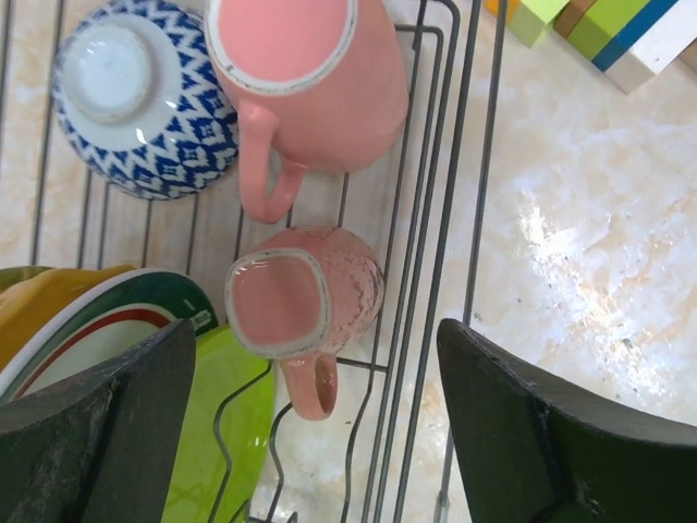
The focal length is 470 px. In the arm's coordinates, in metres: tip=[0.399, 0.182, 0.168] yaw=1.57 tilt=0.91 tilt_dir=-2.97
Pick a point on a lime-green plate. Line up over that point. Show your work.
Lime-green plate: at (228, 367)
Going straight down, the gripper lands at: (340, 318)
Gap right in the picture: about -0.061 m
Gap up in the picture: about -0.028 m
Picture right, in the arm's axes = (cos(yaw), sin(yaw)) = (cos(1.57), sin(1.57)) = (0.001, 1.000)
Picture up, in the arm's axes = (-sin(yaw), cos(yaw)) = (-1.000, 0.001)
Move = gap right * picture right + gap up * picture up = -0.061 * (0.001, 1.000) + (-0.028) * (-1.000, 0.001) = (0.028, -0.061) m
New position = tip + move = (0.399, 0.182) + (0.028, -0.061) = (0.427, 0.121) m
Distance to move = sqrt(0.028^2 + (-0.061)^2) = 0.067 m
Already lined up (within 0.02 m)? 0.067 >= 0.02, so no
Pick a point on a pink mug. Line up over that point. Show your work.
Pink mug: at (304, 53)
Going straight down, the gripper lands at: (340, 318)
Gap right in the picture: about -0.007 m
Gap up in the picture: about 0.095 m
Picture right, in the arm's axes = (cos(yaw), sin(yaw)) = (cos(1.57), sin(1.57)) = (0.001, 1.000)
Picture up, in the arm's axes = (-sin(yaw), cos(yaw)) = (-1.000, 0.001)
Move = gap right * picture right + gap up * picture up = -0.007 * (0.001, 1.000) + 0.095 * (-1.000, 0.001) = (-0.095, -0.007) m
New position = tip + move = (0.399, 0.182) + (-0.095, -0.007) = (0.304, 0.175) m
Distance to move = sqrt((-0.095)^2 + (-0.007)^2) = 0.095 m
Already lined up (within 0.02 m)? 0.095 >= 0.02, so no
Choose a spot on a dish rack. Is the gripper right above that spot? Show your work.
Dish rack: at (429, 37)
Going straight down, the gripper lands at: (340, 318)
Gap right in the picture: about 0.037 m
Gap up in the picture: about 0.161 m
Picture right, in the arm's axes = (cos(yaw), sin(yaw)) = (cos(1.57), sin(1.57)) = (0.001, 1.000)
Picture up, in the arm's axes = (-sin(yaw), cos(yaw)) = (-1.000, 0.001)
Move = gap right * picture right + gap up * picture up = 0.037 * (0.001, 1.000) + 0.161 * (-1.000, 0.001) = (-0.161, 0.037) m
New position = tip + move = (0.399, 0.182) + (-0.161, 0.037) = (0.238, 0.219) m
Distance to move = sqrt((-0.161)^2 + 0.037^2) = 0.165 m
Lined up (within 0.02 m)? 0.165 >= 0.02, so no
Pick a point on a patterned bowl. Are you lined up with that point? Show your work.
Patterned bowl: at (144, 109)
Going straight down, the gripper lands at: (340, 318)
Gap right in the picture: about -0.103 m
Gap up in the picture: about 0.100 m
Picture right, in the arm's axes = (cos(yaw), sin(yaw)) = (cos(1.57), sin(1.57)) = (0.001, 1.000)
Picture up, in the arm's axes = (-sin(yaw), cos(yaw)) = (-1.000, 0.001)
Move = gap right * picture right + gap up * picture up = -0.103 * (0.001, 1.000) + 0.100 * (-1.000, 0.001) = (-0.100, -0.103) m
New position = tip + move = (0.399, 0.182) + (-0.100, -0.103) = (0.299, 0.079) m
Distance to move = sqrt((-0.100)^2 + (-0.103)^2) = 0.144 m
Lined up (within 0.02 m)? 0.144 >= 0.02, so no
